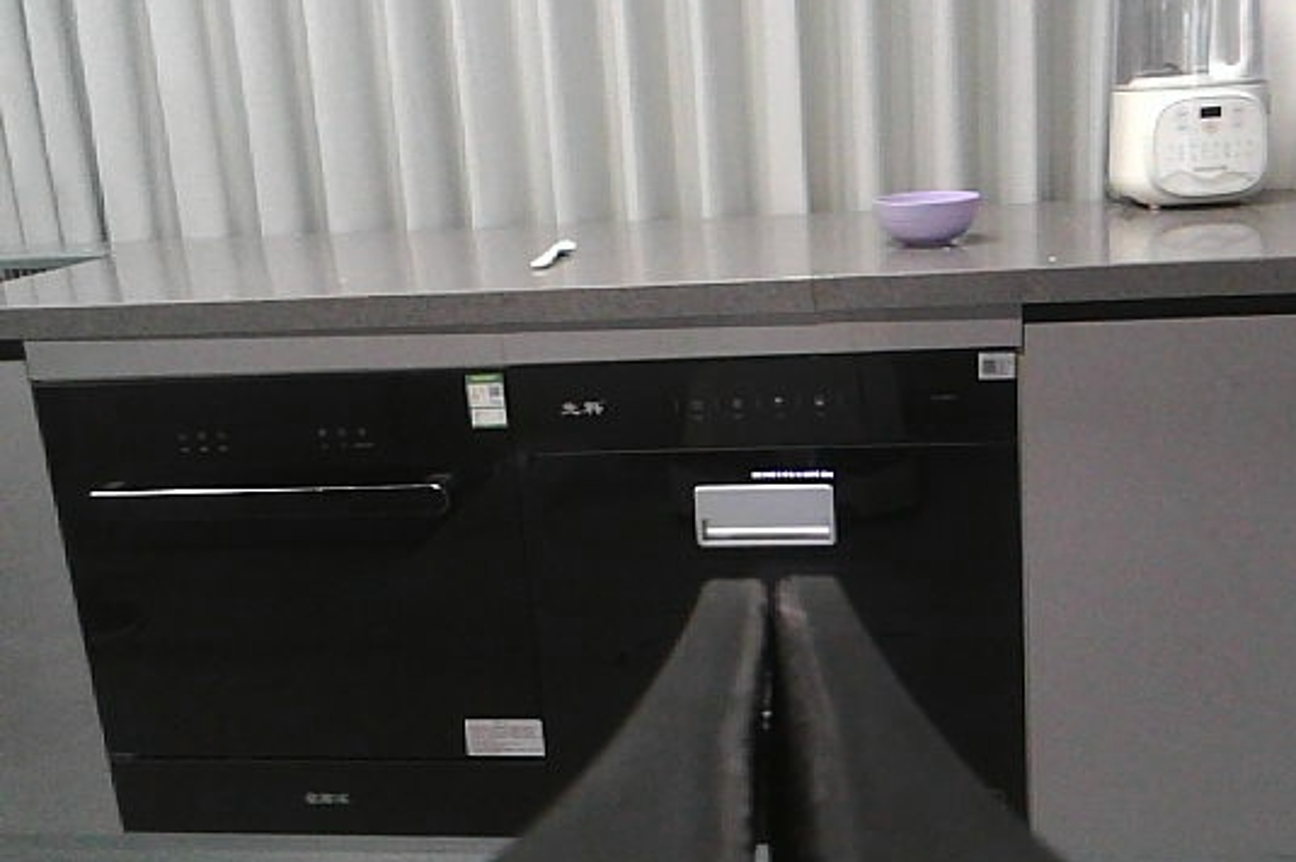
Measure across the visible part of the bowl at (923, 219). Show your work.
Actual span ≈ 11.1 cm
Opposite edges: (880, 219), (972, 219)
Span in pixels = 972 - 880 = 92 px
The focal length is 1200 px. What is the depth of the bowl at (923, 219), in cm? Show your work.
Distance from the camera = focal length · actual span / span in pixels = 1200 · 11.1 / 92 = 144.8 cm
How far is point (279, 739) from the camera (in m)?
1.541
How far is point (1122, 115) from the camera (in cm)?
171.4
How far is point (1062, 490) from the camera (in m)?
1.351
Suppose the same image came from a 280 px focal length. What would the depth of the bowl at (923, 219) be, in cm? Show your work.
Distance from the camera = focal length · actual span / span in pixels = 280 · 11.1 / 92 = 33.8 cm
